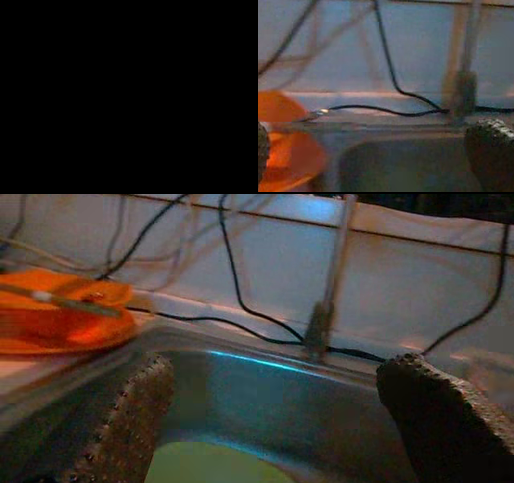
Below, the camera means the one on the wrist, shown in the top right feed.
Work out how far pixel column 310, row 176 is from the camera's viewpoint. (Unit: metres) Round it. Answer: 0.31 m
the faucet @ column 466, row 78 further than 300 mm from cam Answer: yes
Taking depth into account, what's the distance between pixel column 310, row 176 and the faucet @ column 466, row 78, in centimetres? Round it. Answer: 31 cm
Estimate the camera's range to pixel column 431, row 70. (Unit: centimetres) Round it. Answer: 57 cm
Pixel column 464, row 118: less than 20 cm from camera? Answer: no
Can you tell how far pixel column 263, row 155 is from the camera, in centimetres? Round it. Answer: 9 cm
